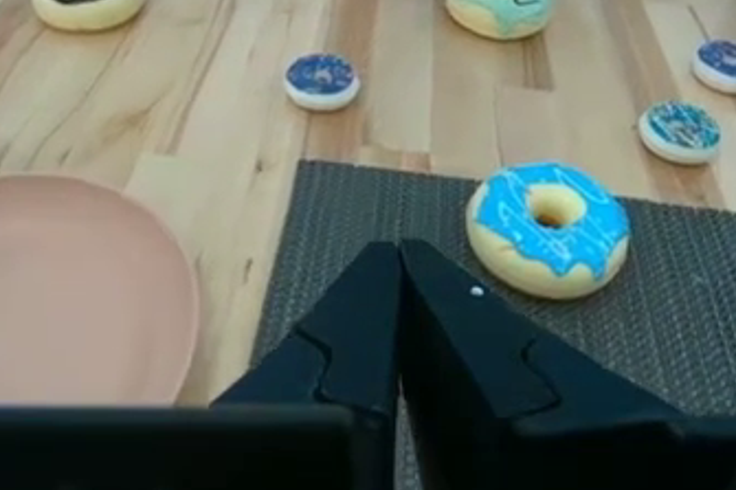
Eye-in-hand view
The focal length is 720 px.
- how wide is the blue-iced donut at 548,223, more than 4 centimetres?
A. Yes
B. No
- A. Yes
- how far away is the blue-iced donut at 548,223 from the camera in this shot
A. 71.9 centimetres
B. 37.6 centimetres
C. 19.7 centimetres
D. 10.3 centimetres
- B. 37.6 centimetres
